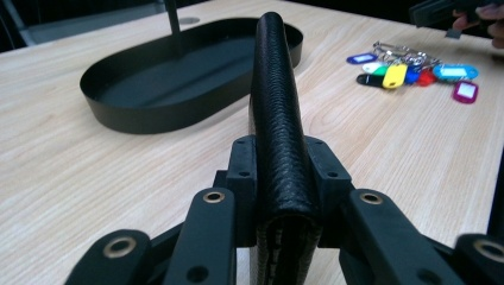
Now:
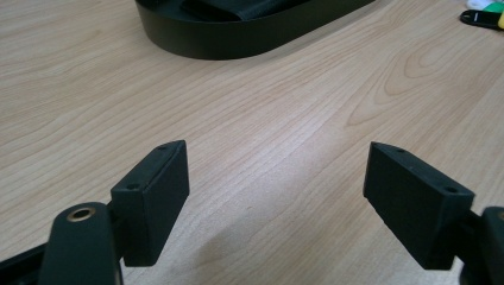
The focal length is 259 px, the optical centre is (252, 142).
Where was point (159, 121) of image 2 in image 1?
[99, 195]
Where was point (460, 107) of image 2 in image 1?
[350, 156]
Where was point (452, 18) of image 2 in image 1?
[351, 80]
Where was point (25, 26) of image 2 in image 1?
out of view
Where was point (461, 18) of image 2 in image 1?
[357, 80]
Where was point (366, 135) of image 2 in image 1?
hidden
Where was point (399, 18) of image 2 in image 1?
[311, 83]
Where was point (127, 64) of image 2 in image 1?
[74, 145]
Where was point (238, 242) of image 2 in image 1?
out of view
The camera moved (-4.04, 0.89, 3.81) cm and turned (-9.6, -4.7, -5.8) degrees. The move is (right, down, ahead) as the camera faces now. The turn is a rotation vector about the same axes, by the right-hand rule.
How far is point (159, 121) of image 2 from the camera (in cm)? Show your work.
Match in image 1: (99, 195)
Lens distortion: small
Corrected for the turn = (99, 195) rotated by (9.6, 4.7, 5.8) degrees = (126, 136)
Shift in x = 126 - 159 = -33 px
Pixels from centre = 126 - 252 = -126 px
Depth = (focal length × move right - pixels from centre × move ahead) / shift = (259 × (-4.04) - (-126) × 3.81) / (-33) = (-1046.36 - (-480.06)) / (-33) = -566.3 / (-33) = 17.2 cm
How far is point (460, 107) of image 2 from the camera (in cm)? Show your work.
Match in image 1: (350, 156)
Lens distortion: small
Corrected for the turn = (350, 156) rotated by (9.6, 4.7, 5.8) degrees = (376, 124)
Shift in x = 376 - 460 = -84 px
Pixels from centre = 376 - 252 = 124 px
Depth = (focal length × move right - pixels from centre × move ahead) / shift = (259 × (-4.04) - 124 × 3.81) / (-84) = (-1046.36 - 472.44) / (-84) = -1518.8 / (-84) = 18.1 cm
